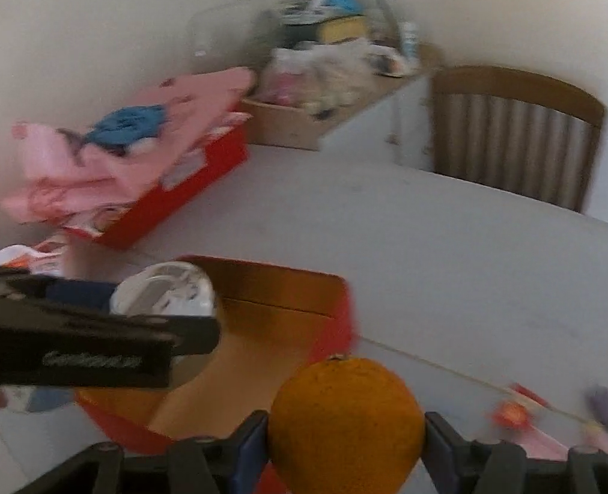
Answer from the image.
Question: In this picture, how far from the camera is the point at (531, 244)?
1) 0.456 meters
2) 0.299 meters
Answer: 1)

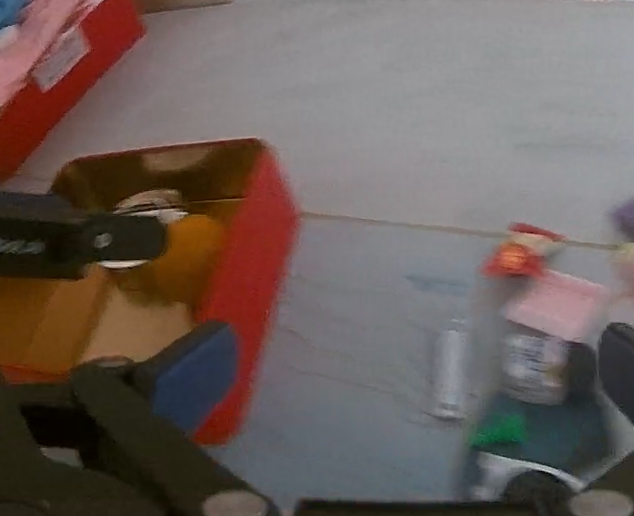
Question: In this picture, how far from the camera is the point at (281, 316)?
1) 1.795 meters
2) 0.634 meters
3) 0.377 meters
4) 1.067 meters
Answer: 3)

